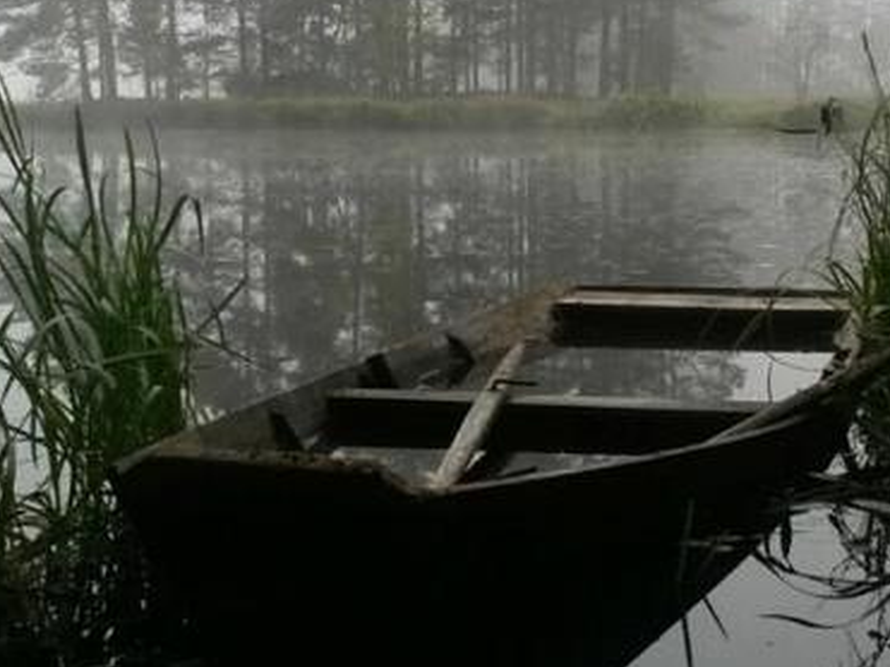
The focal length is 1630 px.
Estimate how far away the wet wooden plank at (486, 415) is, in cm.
220.5
